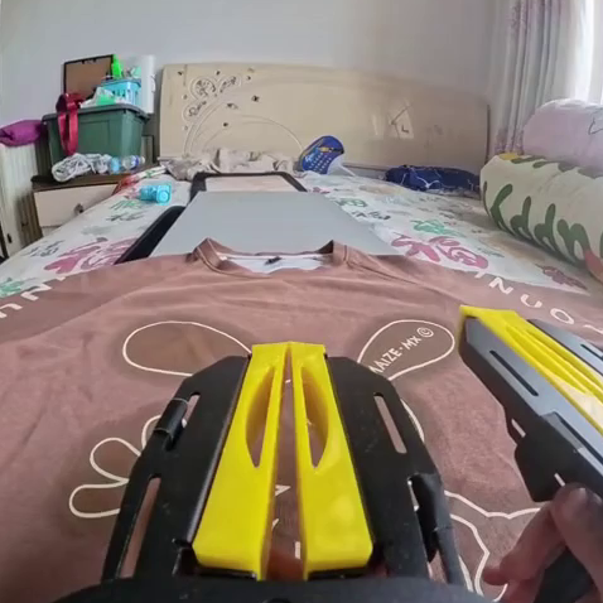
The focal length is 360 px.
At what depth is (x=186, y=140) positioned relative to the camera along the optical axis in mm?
2159

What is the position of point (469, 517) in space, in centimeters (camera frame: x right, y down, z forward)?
(12.6, 15.5, 21.2)

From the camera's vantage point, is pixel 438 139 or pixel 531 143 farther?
pixel 438 139

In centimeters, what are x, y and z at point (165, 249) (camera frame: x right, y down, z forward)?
(-28.2, -11.3, 70.6)

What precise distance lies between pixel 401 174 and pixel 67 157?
2066 millimetres

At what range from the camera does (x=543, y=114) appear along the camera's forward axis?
1244mm

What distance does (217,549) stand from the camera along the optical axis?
59mm

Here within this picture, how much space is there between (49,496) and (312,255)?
0.57 m

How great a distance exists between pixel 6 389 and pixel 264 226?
71.2 cm

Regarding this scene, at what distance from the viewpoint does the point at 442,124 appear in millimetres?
2304

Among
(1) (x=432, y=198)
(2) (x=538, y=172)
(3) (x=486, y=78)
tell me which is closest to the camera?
(2) (x=538, y=172)

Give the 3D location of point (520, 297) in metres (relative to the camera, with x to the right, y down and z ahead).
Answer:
(0.438, -0.017, 0.635)

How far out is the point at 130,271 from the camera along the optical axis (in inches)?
22.43

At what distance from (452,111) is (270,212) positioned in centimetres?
205.0

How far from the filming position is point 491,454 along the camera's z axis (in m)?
0.27

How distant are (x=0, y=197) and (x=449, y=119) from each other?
313.0 cm

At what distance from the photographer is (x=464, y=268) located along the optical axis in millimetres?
744

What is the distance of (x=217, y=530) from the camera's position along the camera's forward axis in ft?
0.21

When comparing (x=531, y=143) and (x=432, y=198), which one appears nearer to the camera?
(x=531, y=143)

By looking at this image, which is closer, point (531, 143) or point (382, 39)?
point (531, 143)

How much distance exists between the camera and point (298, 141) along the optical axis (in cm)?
224.1

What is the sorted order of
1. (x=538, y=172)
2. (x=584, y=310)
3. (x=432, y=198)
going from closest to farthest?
(x=584, y=310) < (x=538, y=172) < (x=432, y=198)

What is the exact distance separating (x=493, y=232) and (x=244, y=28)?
6.898 ft
